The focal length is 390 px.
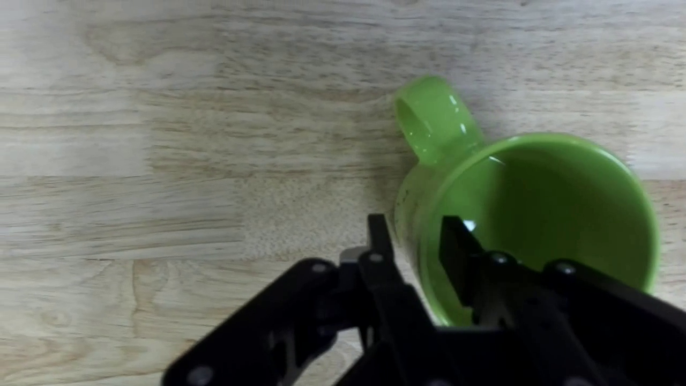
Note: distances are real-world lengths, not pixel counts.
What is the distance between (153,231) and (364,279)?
17.5cm

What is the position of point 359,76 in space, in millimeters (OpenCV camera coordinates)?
(8, -68, 226)

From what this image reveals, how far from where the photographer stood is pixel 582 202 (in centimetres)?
17.2

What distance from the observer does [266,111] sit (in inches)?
9.03

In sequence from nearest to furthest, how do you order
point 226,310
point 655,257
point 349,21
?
point 655,257
point 349,21
point 226,310

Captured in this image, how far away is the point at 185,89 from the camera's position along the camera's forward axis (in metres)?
0.229

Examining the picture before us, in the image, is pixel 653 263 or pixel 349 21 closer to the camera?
pixel 653 263

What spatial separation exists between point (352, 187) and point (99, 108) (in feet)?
0.511

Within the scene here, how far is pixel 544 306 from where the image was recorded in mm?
95

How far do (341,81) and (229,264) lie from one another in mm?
129

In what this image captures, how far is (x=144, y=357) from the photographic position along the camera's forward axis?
0.819ft

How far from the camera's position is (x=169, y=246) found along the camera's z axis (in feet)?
0.789

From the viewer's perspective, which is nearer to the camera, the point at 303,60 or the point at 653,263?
the point at 653,263

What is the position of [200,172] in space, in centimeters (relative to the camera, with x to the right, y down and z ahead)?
(-8.6, -1.4, 23.5)

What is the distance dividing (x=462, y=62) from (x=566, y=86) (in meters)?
0.060

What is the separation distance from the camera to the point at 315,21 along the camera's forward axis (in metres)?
0.223

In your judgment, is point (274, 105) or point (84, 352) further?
point (84, 352)

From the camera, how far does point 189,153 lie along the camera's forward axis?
234 millimetres

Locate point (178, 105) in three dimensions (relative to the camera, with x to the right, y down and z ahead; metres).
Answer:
(-0.097, -0.053, 0.230)

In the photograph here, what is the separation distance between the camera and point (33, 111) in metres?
0.233

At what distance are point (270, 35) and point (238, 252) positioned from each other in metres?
0.129

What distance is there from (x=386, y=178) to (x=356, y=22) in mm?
90

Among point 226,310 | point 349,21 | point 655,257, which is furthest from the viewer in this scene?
point 226,310
